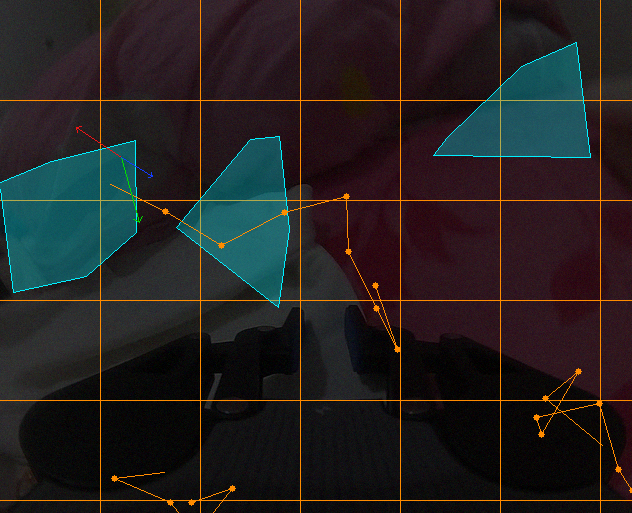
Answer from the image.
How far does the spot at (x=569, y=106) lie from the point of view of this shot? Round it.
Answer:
26 centimeters
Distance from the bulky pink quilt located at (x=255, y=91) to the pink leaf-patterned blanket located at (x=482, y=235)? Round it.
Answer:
20 centimeters
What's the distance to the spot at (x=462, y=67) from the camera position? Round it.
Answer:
28 centimeters
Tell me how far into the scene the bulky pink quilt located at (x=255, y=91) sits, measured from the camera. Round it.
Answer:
21 centimeters
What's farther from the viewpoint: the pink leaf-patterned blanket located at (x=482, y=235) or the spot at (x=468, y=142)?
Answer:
the spot at (x=468, y=142)
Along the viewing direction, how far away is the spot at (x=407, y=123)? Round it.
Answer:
34 centimeters
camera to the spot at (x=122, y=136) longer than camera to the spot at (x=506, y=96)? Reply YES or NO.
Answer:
NO
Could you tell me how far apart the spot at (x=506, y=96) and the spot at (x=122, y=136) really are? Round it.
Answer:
45 centimeters
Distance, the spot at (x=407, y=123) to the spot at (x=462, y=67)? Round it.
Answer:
10 centimeters
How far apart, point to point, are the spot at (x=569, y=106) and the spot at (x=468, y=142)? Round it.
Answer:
20 centimeters
